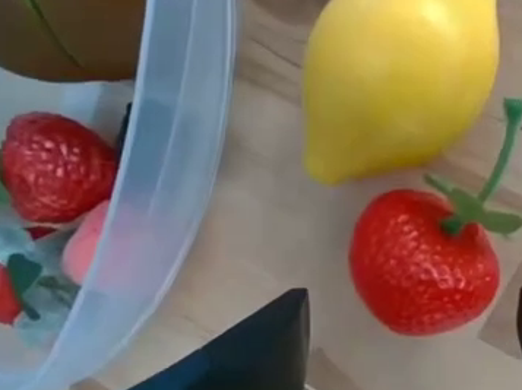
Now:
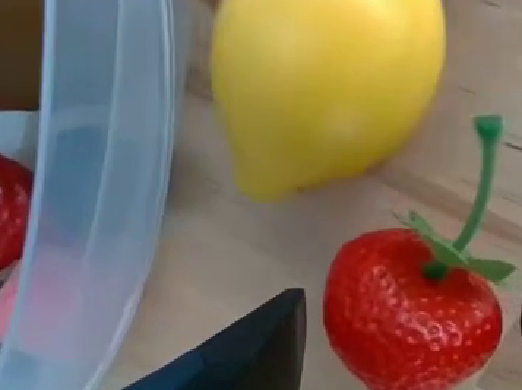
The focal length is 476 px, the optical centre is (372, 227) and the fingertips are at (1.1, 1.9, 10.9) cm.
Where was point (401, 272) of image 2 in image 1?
[422, 223]
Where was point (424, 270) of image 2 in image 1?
[441, 225]
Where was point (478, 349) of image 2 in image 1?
[478, 295]
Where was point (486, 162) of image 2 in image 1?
[508, 135]
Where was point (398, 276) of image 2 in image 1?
[419, 225]
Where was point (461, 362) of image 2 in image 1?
[462, 303]
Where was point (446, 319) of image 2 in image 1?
[454, 265]
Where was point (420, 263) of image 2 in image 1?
[439, 219]
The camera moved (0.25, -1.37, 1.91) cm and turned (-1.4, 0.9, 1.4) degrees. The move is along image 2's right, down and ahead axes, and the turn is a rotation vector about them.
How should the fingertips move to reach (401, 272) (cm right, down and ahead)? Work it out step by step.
Match in image 1: (422, 223)
Lens distortion: small
With the camera's turn undone = (422, 223) rotated by (1.4, -0.9, -1.4) degrees = (414, 210)
Shift in y = 210 − 272 = -62 px
Pixels from centre = 210 − 227 = -17 px
Depth = (focal length × move down − pixels from centre × move ahead) ÷ shift = (476 × (-1.37) − (-17) × 1.91) ÷ (-62) = (-652.12 − (-32.47)) ÷ (-62) = -619.65 ÷ (-62) = 10.0 cm
Right of the camera = (x − centre x) × depth ÷ focal length = (401 − 372) × 10.0 ÷ 476 = 0.6 cm
Down from the camera = (y − centre y) × depth ÷ focal length = (272 − 227) × 10.0 ÷ 476 = 0.9 cm
From the fingertips = (right, down, depth) − fingertips = (0.6, 0.9, 10.0) − (1.1, 1.9, 10.9) = (-0.5, -1.0, -0.9) cm
Between the fingers? maybe
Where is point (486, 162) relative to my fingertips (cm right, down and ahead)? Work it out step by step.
Match in image 1: (508, 135)
Lens distortion: small
With the camera's turn undone = (508, 135) rotated by (1.4, -0.9, -1.4) degrees = (498, 120)
Shift in y = 120 − 162 = -42 px
Pixels from centre = 120 − 227 = -107 px
Depth = (focal length × move down − pixels from centre × move ahead) ÷ shift = (476 × (-1.37) − (-107) × 1.91) ÷ (-42) = (-652.12 − (-204.37)) ÷ (-42) = -447.75 ÷ (-42) = 10.7 cm
Right of the camera = (x − centre x) × depth ÷ focal length = (486 − 372) × 10.7 ÷ 476 = 2.6 cm
Down from the camera = (y − centre y) × depth ÷ focal length = (162 − 227) × 10.7 ÷ 476 = -1.5 cm
From the fingertips = (right, down, depth) − fingertips = (2.6, -1.5, 10.7) − (1.1, 1.9, 10.9) = (1.5, -3.4, -0.2) cm
Between the fingers? no
